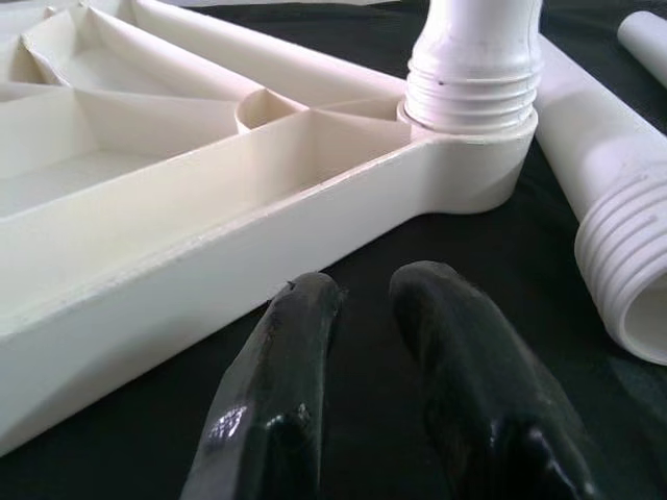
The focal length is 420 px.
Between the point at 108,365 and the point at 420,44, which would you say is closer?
the point at 108,365

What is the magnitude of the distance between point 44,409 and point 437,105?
0.16 meters

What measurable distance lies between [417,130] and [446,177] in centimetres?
2.2

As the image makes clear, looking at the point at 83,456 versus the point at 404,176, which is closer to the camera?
the point at 83,456

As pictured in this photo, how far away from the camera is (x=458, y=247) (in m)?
0.17

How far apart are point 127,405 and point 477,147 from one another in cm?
14.9

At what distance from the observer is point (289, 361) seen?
63 millimetres

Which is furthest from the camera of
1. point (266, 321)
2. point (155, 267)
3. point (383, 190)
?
point (383, 190)

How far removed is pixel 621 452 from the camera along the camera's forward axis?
11.2 centimetres

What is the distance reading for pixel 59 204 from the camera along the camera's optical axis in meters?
0.14

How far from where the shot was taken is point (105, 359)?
0.379 ft

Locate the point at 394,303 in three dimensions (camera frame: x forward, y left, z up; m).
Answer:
(0.092, -0.014, -0.013)

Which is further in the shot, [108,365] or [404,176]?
[404,176]

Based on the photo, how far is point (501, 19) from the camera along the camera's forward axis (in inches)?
5.67

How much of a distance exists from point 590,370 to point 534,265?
0.05 meters

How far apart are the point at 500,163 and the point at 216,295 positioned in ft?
0.40

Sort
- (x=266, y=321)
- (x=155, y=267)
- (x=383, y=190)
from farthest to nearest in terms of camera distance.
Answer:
(x=383, y=190), (x=155, y=267), (x=266, y=321)

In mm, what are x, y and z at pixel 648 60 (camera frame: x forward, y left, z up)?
(299, -225, 131)

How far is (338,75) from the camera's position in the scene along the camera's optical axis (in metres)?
0.22

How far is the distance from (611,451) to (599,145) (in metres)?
0.11

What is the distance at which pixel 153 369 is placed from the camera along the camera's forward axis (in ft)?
0.43

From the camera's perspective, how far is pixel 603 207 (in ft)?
0.43

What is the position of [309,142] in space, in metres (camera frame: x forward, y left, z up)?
(0.192, 0.011, 0.047)
